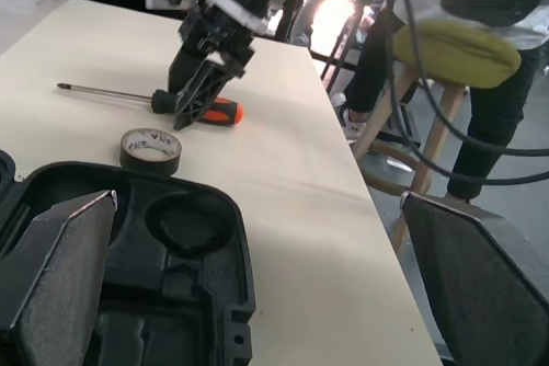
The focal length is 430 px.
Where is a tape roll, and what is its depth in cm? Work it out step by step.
Position in the image: (150, 147)
Edge pixels: (119, 146), (180, 155)
Size in pixels = √((180 - 119)² + (155 - 146)²) = 62 px
True size ≈ 4.7 cm
Depth = focal length · true size / size in pixels = 430 · 4.7 / 62 = 32.6 cm
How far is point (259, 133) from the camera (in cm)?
44.0
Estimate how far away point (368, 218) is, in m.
0.363
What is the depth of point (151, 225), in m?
0.273
